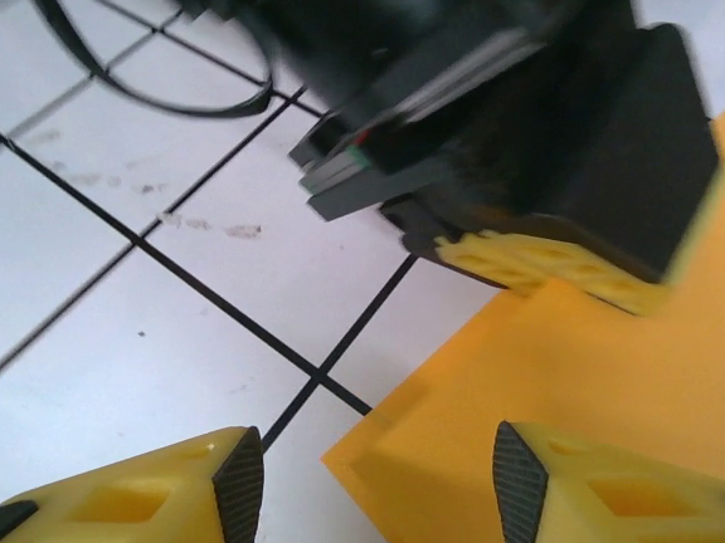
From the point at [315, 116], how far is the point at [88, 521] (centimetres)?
That's roughly 20.8 centimetres.
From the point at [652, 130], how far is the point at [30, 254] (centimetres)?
That's roughly 23.0 centimetres.
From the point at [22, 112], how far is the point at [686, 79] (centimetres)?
That's roughly 28.8 centimetres.
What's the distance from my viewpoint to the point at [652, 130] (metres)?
I'd say 0.101 metres.
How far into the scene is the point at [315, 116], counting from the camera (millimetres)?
The camera is 241 millimetres from the point at [315, 116].
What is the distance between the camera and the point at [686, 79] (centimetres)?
That's 10.6 centimetres.
